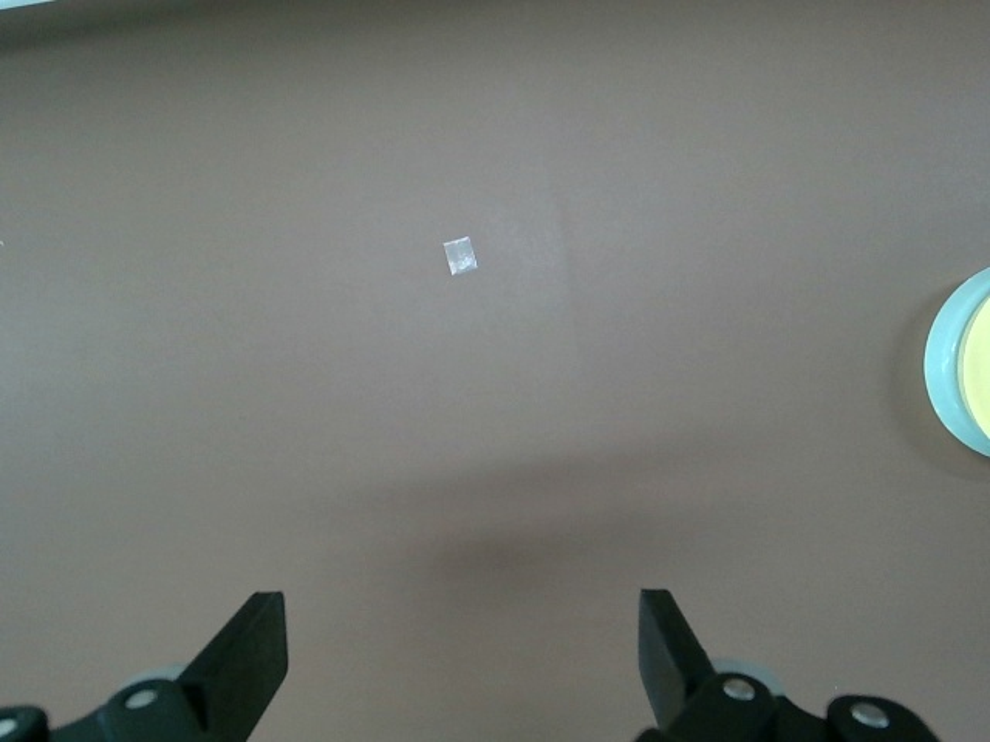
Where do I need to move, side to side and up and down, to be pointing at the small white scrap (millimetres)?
Adjust 24mm left and 132mm up.
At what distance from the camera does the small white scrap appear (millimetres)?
I'd say 537mm.
